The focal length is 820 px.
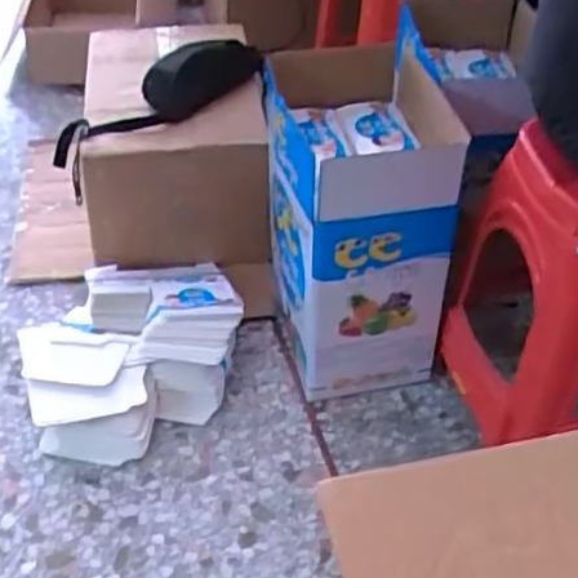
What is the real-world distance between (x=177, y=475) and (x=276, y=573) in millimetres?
234

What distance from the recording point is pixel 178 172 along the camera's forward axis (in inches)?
58.87

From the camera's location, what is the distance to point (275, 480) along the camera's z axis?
50.18 inches

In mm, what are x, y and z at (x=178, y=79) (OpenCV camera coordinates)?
(-192, -366, 1461)

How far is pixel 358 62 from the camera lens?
126.7cm

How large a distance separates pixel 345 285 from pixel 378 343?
0.498ft

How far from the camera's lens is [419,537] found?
1.417 feet

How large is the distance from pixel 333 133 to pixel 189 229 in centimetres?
39.3

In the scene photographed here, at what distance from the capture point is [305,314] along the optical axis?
1.29 meters

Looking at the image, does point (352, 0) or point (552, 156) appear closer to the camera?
point (552, 156)

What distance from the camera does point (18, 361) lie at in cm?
142.1

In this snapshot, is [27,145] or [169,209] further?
[27,145]

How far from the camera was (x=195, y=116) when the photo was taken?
1.48 metres

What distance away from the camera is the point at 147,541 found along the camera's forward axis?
1.20 meters

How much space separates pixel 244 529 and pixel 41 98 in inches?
48.27

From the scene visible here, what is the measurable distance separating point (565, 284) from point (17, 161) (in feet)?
4.34

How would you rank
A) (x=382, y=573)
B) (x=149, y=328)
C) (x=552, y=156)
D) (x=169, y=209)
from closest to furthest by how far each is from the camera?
1. (x=382, y=573)
2. (x=552, y=156)
3. (x=149, y=328)
4. (x=169, y=209)

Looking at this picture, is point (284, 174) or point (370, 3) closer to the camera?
point (284, 174)

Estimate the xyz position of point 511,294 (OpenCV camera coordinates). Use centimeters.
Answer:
(41.5, 1.1, 151.9)

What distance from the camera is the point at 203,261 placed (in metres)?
1.61

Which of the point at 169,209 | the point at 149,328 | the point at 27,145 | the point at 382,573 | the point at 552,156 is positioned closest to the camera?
the point at 382,573

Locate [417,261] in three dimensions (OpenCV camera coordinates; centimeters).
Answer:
(19.1, -4.1, 121.7)

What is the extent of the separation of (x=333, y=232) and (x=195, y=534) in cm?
48.7
